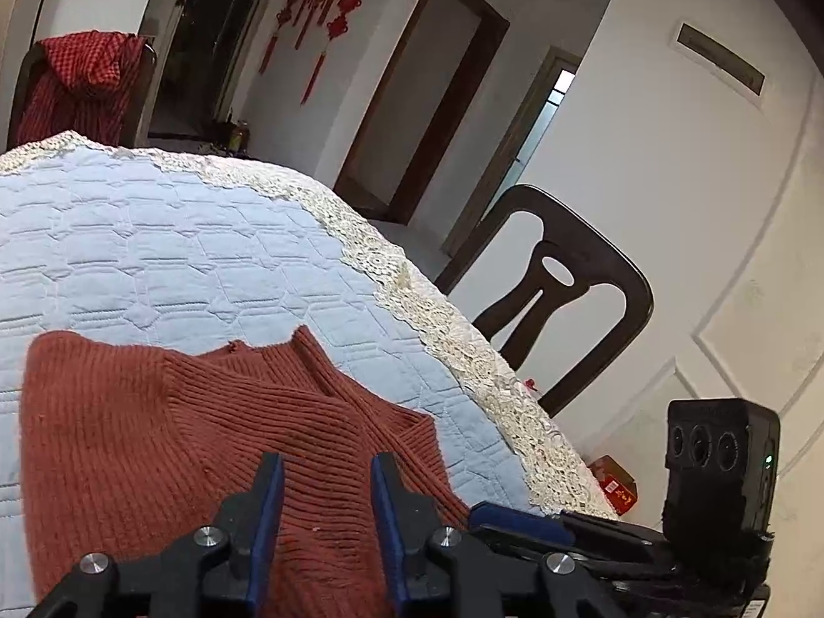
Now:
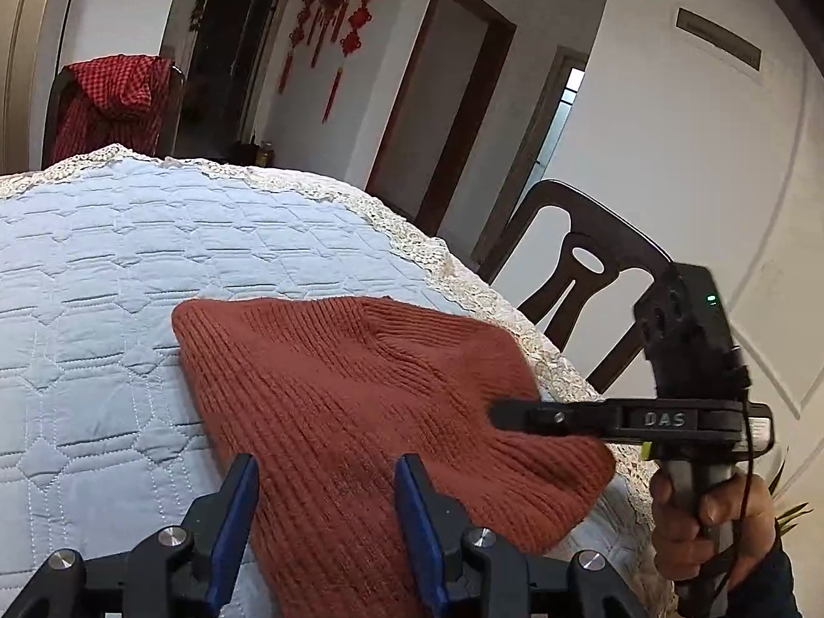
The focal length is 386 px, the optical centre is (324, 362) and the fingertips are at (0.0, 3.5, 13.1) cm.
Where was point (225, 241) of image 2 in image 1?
[161, 249]
